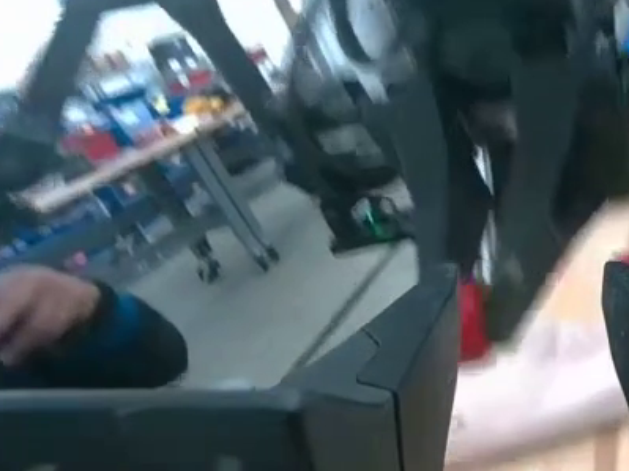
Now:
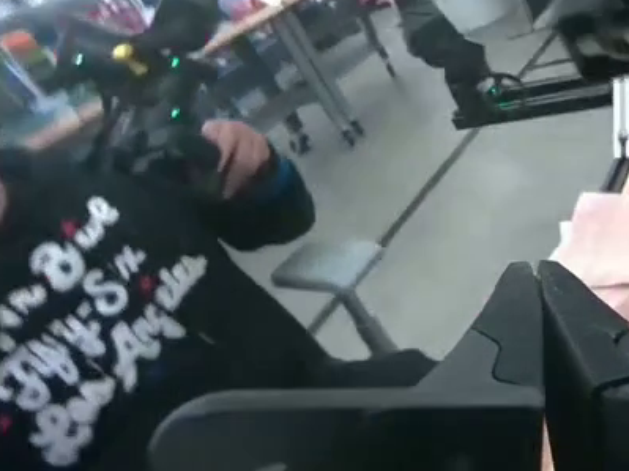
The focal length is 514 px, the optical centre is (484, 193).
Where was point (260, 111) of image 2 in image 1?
[167, 237]
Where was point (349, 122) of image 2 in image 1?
[262, 246]
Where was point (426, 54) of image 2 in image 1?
[298, 181]
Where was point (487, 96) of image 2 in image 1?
[363, 222]
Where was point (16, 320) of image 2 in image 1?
out of view
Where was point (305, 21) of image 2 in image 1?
[222, 146]
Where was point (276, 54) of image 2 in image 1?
[188, 179]
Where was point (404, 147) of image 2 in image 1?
[320, 269]
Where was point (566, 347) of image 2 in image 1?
on the gripper
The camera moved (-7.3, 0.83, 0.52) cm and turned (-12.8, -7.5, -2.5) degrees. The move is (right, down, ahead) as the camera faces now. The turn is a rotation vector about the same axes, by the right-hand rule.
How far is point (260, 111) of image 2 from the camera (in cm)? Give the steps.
In image 1: (167, 237)
Lens distortion: small
Without the rotation = (167, 237) rotated by (12.8, 7.5, 2.5) degrees = (252, 111)
Parallax in x = 252 − 260 = -8 px, too small to triangulate
Estimated depth ≈ 358.3 cm
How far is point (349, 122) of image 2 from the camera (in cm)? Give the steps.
In image 1: (262, 246)
Lens distortion: small
Without the rotation = (262, 246) rotated by (12.8, 7.5, 2.5) degrees = (338, 123)
Parallax in x = 338 − 349 = -11 px
Pixels from centre = 338 − 484 = -146 px
Depth = (focal length × move right − pixels from centre × move ahead) ÷ parallax = (514 × (-7.3) − (-146) × 0.52) ÷ (-11) = (-3752.2 − (-75.92)) ÷ (-11) = -3676.28 ÷ (-11) = 334.2 cm
